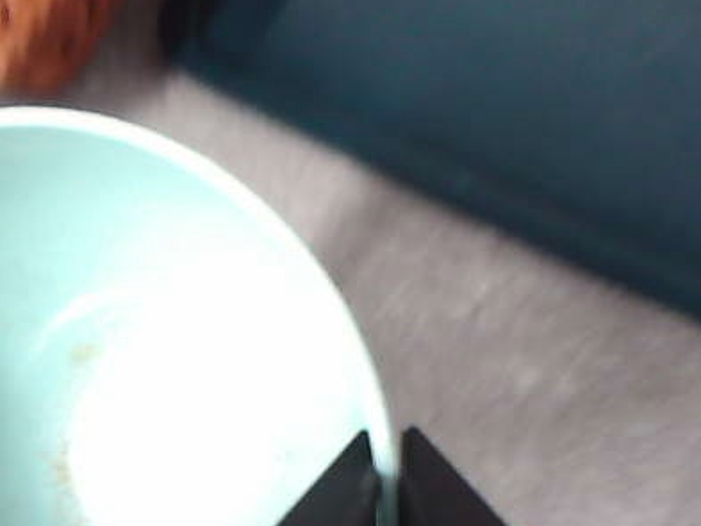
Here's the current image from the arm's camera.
Quick one: depth of the mint-teal bowl @ [34, 428]? Report lengths in centimetres.
Approx. 17.5 centimeters.

Does the camera see the surface at [566, 391] from a shorter distance than the surface at [122, 239]?
No.

Checking: how far is the surface at [220, 161] from my camera right now? Report lengths in centimetres.
Approx. 28.1 centimeters.

Range to the surface at [13, 327]? Report lengths in centimetres.
Approx. 17.0 centimeters.

Which has more distance from the camera: the surface at [102, 189] or the surface at [346, 9]?
The surface at [346, 9].

Range to the surface at [509, 213]? Report lengths in centimetres.
Approx. 24.9 centimeters.

